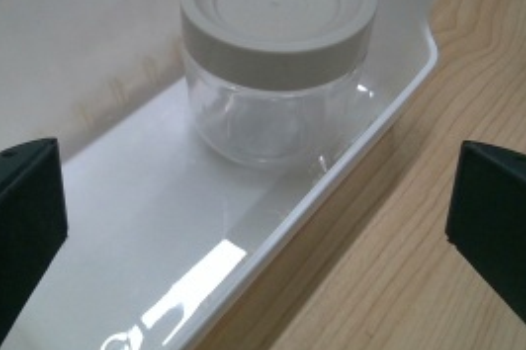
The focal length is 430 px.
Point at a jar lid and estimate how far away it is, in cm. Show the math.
Pixel: (279, 0)
Opposite edges: (182, 17), (372, 17)
Size in the image = 372 - 182 = 190 px
Real size ~ 7.1 cm
Distance from the camera = focal length * real size / size in the image = 430 * 7.1 / 190 = 16.1 cm
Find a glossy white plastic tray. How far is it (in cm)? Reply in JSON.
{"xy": [48, 62], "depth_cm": 20.8}
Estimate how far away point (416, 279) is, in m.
0.19
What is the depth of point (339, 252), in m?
0.20
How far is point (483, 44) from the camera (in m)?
0.28
